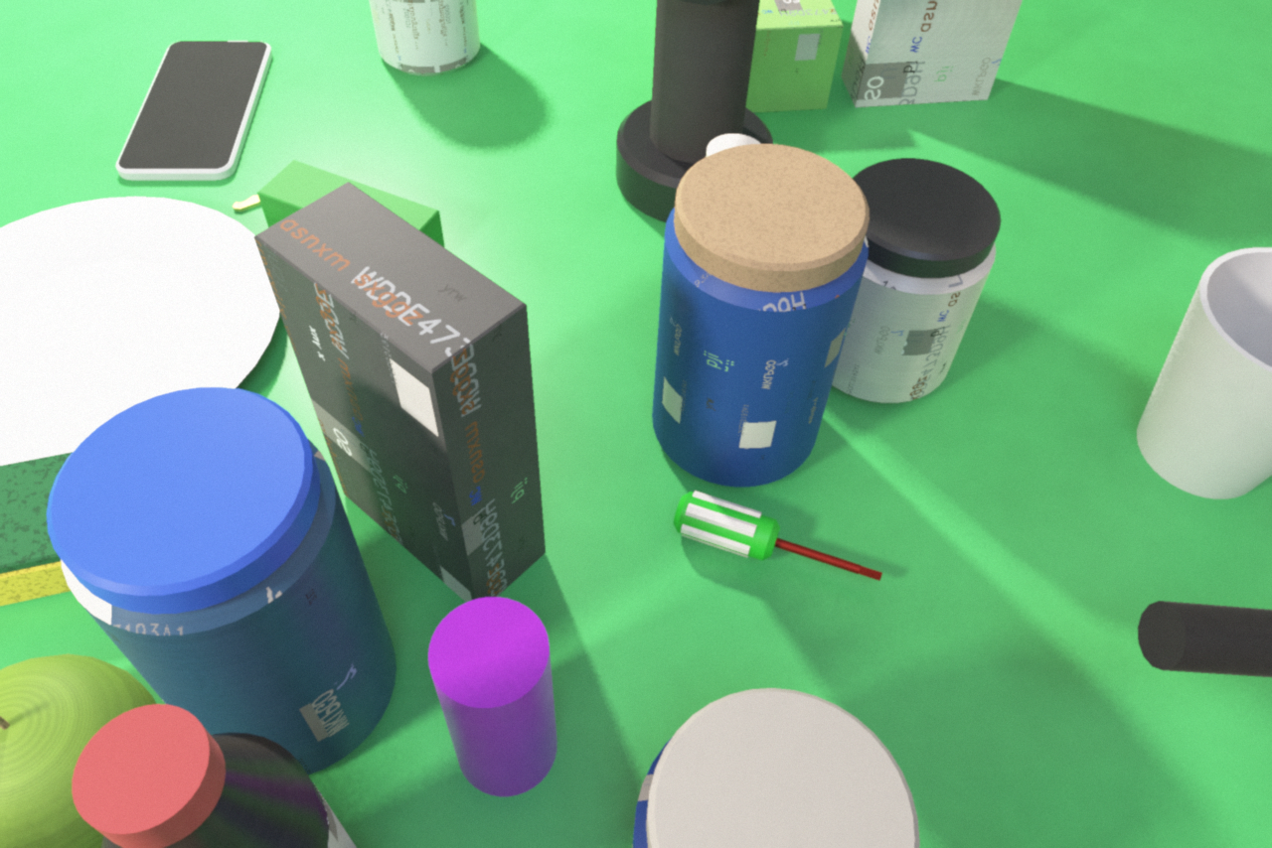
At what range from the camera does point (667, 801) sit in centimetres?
30.5

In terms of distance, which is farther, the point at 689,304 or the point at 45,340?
the point at 45,340

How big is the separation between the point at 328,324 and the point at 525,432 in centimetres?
8.3

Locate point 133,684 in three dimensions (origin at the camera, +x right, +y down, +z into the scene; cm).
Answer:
(-18.5, 9.6, 37.1)

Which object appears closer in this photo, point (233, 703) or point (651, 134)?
point (233, 703)

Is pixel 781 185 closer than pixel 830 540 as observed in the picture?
Yes

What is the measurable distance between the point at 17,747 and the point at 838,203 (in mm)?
353

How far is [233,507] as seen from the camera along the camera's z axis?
29.8 centimetres

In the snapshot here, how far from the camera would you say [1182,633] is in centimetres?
31.3

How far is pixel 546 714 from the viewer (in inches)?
14.22

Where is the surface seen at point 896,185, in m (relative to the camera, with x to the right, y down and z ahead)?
(0.124, -0.113, 0.476)

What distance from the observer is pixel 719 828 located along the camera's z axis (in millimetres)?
301

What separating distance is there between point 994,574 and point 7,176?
616 mm

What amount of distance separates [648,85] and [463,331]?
1.409 ft

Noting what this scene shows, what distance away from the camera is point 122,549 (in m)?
0.288

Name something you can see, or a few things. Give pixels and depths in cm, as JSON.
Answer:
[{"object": "plate", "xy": [121, 314], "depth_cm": 54.5}, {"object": "cylinder", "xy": [496, 693], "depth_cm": 33.0}]

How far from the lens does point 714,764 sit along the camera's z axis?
1.025ft

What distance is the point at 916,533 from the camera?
479 mm
